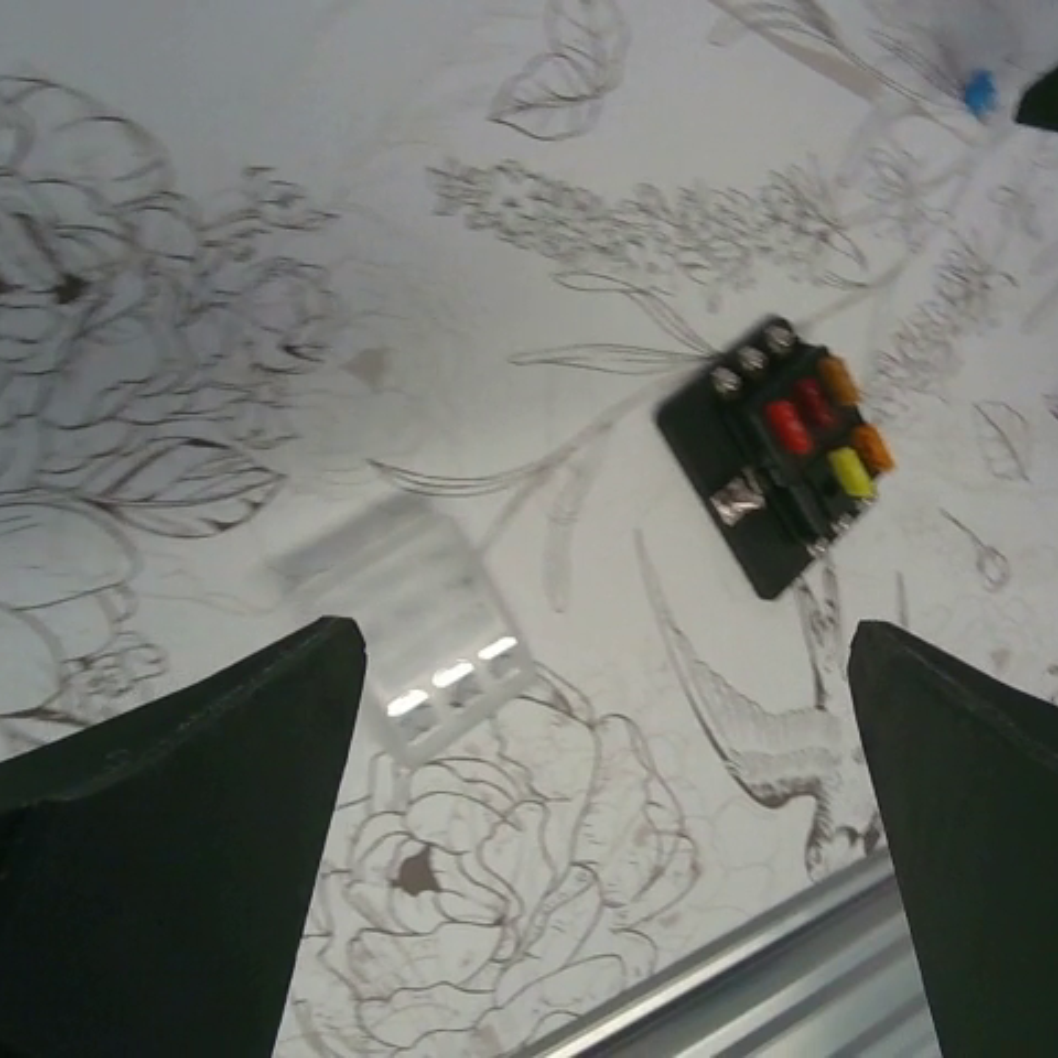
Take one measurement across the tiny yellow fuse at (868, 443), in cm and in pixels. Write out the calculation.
Physical size ≈ 2.0 cm
Opposite edges: (858, 426), (885, 471)
Apparent size = sqrt((885 - 858)^2 + (471 - 426)^2) = 52 px
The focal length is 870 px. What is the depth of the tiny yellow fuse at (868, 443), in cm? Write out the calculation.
Depth = focal length * physical size / apparent size = 870 * 2.0 / 52 = 33.5 cm
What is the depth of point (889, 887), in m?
0.364
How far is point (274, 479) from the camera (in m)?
0.241
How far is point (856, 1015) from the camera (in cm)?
35.5
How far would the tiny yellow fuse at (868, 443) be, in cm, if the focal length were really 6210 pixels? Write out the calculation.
Depth = focal length * physical size / apparent size = 6210 * 2.0 / 52 = 238.8 cm
